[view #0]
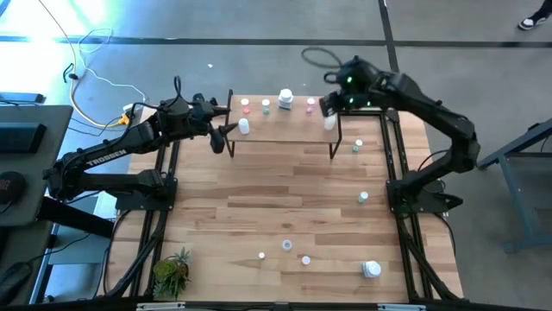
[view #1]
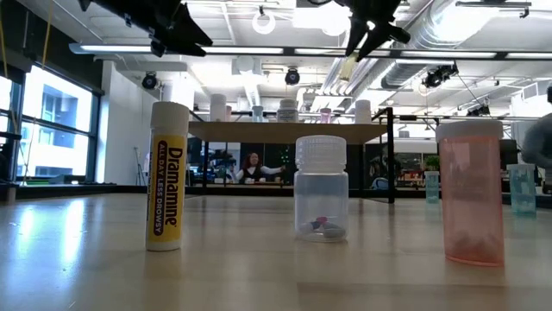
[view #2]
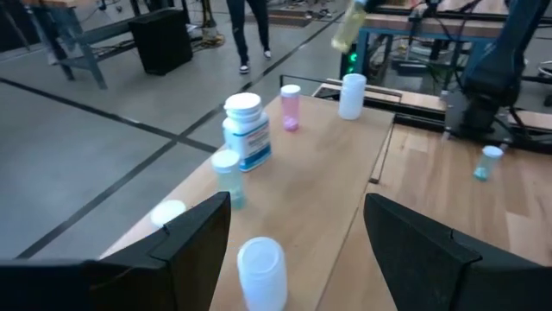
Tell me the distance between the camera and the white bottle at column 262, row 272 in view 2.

Approximately 7.1 inches

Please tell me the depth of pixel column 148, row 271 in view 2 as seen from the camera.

Approximately 2.0 inches

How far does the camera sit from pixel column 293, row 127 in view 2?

Approximately 16.0 inches

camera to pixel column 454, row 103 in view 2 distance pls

Approximately 27.0 inches

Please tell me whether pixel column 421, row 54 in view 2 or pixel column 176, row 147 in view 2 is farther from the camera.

Pixel column 421, row 54 in view 2

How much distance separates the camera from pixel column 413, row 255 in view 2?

Approximately 3.0 inches

